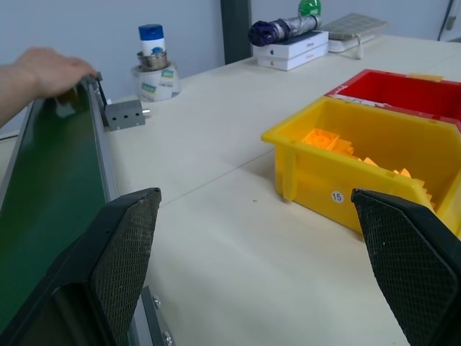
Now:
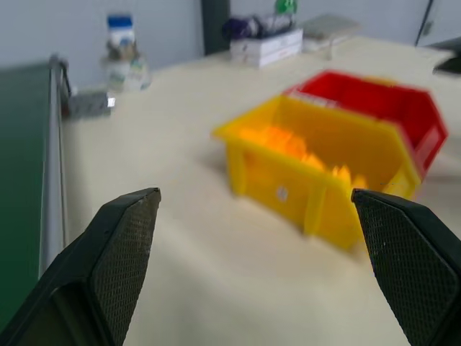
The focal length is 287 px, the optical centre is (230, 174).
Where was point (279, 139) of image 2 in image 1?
[326, 141]
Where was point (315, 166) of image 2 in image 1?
[377, 167]
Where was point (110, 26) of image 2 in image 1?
[142, 37]
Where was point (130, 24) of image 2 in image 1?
[161, 34]
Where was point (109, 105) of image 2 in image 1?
[144, 114]
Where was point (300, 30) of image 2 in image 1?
[326, 31]
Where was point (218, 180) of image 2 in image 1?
[264, 185]
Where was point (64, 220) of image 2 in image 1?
hidden
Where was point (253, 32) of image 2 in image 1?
[280, 34]
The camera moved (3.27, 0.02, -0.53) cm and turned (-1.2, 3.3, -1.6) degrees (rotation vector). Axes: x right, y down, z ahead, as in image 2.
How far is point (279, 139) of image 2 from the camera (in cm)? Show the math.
Match in image 1: (326, 141)
Lens distortion: small
Corrected for the turn = (326, 141) rotated by (1.2, -3.3, 1.6) degrees = (309, 138)
Parallax in x = 309 - 279 = 30 px
Pixels from centre = 309 - 230 = 79 px
Depth = (focal length * move right - pixels from centre * move ahead) / parallax = (287 * 3.27 - 79 * (-0.53)) / 30 = (938.49 - (-41.87)) / 30 = 980.36 / 30 = 32.7 cm
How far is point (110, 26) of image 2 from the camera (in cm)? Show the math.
Match in image 1: (142, 37)
Lens distortion: small
Corrected for the turn = (142, 37) rotated by (1.2, -3.3, 1.6) degrees = (127, 24)
Parallax in x = 127 - 110 = 17 px
Pixels from centre = 127 - 230 = -103 px
Depth = (focal length * move right - pixels from centre * move ahead) / parallax = (287 * 3.27 - (-103) * (-0.53)) / 17 = (938.49 - 54.59) / 17 = 883.9 / 17 = 52.0 cm
